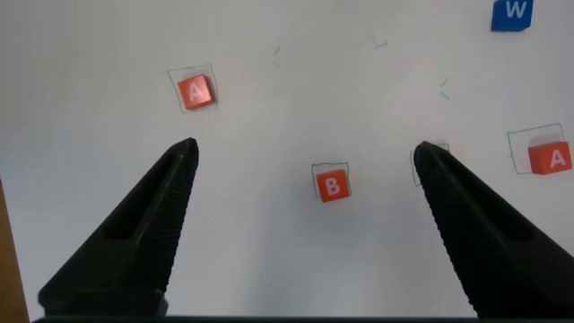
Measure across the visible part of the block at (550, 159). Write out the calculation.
True size ≈ 3.0 cm
Opposite edges: (547, 144), (553, 172)
Apparent size = √((553 - 547)² + (172 - 144)²) = 29 px
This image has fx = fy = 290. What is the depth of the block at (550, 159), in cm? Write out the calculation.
Distance = focal length · true size / apparent size = 290 · 3.0 / 29 = 30.0 cm
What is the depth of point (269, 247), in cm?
32.7
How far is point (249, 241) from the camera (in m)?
0.328
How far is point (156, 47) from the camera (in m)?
0.318
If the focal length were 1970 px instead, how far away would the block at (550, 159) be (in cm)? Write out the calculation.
Distance = focal length · true size / apparent size = 1970 · 3.0 / 29 = 203.8 cm
